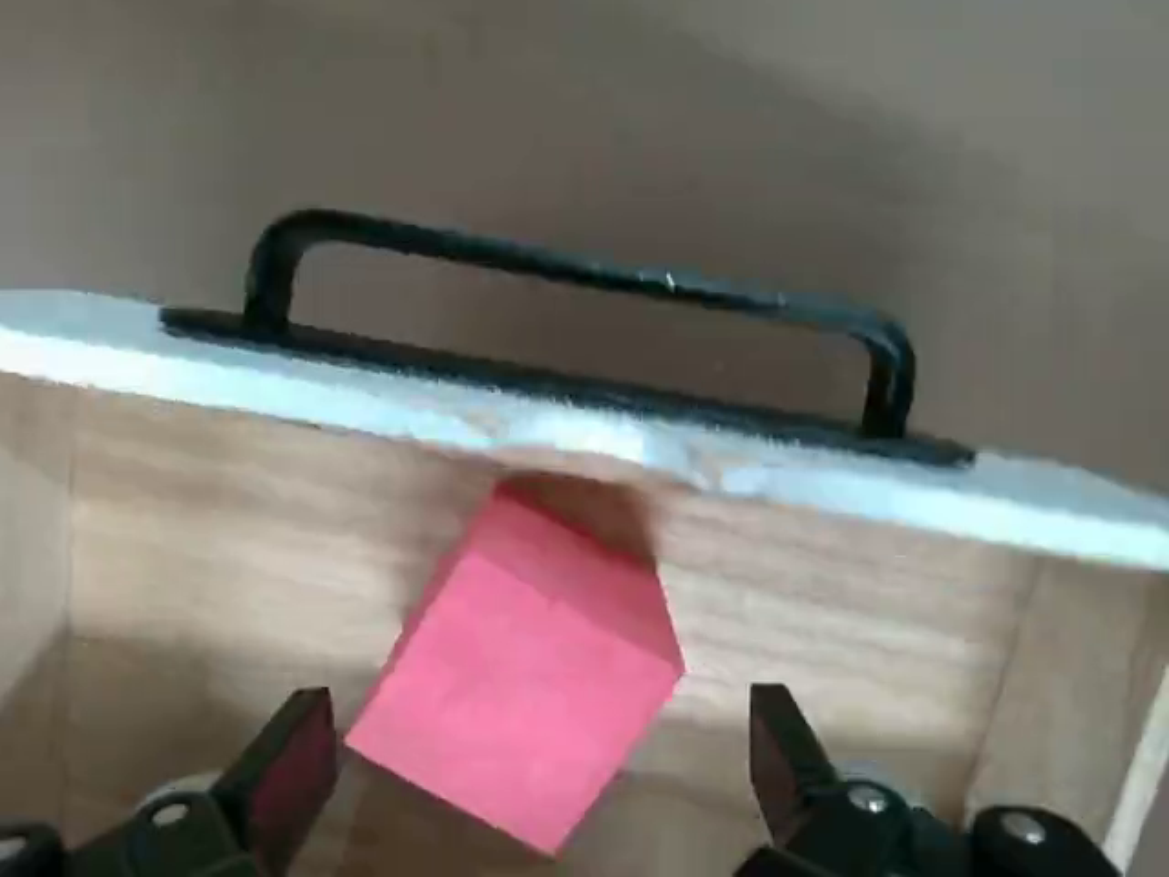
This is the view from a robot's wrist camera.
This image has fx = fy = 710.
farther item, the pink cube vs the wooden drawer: The wooden drawer
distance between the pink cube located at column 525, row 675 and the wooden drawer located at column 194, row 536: 13 cm
